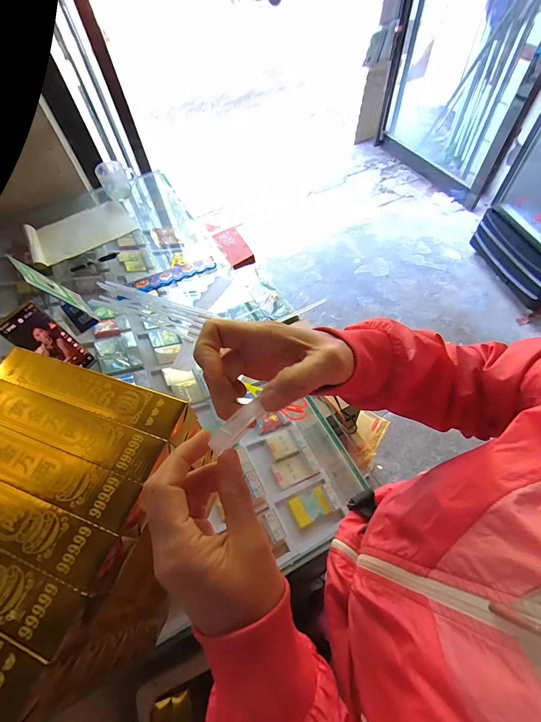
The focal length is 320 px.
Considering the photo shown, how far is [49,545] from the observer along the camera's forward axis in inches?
10.44

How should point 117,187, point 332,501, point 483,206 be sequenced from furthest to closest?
point 483,206, point 117,187, point 332,501

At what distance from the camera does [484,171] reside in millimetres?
2064

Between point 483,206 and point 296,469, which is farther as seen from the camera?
point 483,206

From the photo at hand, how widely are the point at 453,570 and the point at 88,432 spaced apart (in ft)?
1.060

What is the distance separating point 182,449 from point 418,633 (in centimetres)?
18.6

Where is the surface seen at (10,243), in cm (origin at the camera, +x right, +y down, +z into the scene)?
(-74.3, -33.6, 91.6)

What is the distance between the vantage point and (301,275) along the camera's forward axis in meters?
1.819

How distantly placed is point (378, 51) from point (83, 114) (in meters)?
1.765

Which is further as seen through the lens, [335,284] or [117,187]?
[335,284]

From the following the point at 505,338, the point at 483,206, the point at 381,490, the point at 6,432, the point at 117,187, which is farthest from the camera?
the point at 483,206

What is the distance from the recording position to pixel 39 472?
0.299 meters

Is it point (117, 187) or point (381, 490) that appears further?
point (117, 187)

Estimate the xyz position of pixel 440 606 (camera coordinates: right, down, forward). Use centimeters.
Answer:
(10.8, 15.6, 20.3)

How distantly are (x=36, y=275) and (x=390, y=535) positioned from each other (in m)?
0.734

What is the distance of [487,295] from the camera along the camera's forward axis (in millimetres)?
1737

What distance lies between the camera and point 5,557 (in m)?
0.262

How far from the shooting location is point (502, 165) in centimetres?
202.6

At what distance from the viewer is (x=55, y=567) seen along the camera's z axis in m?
0.257

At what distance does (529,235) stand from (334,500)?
1.628 m

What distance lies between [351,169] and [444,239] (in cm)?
87.2

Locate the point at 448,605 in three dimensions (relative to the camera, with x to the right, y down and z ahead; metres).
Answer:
(0.110, 0.151, 0.198)

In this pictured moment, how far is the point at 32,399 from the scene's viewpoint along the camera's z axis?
1.110 feet
